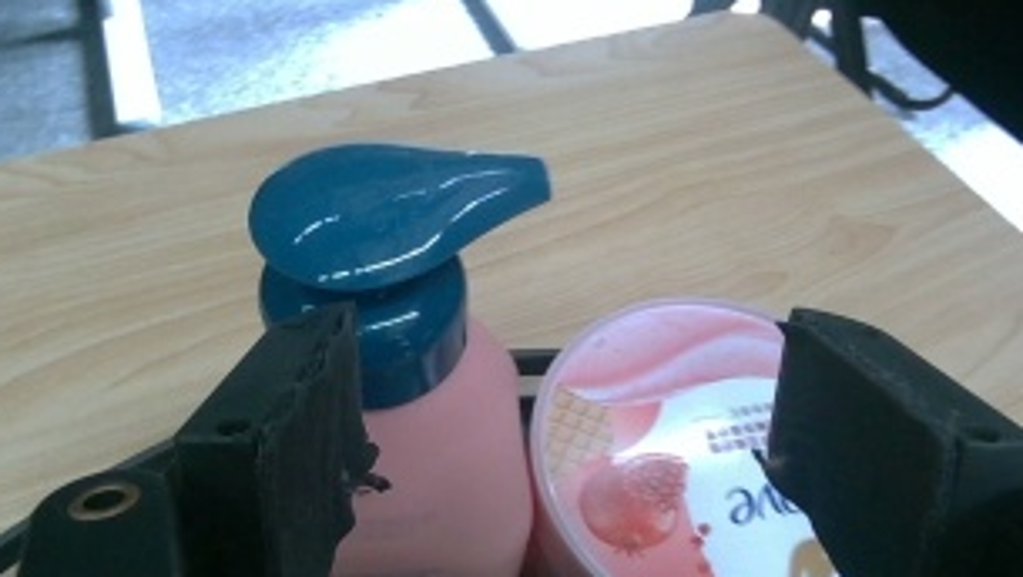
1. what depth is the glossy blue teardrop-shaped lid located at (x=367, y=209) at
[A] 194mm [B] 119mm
B
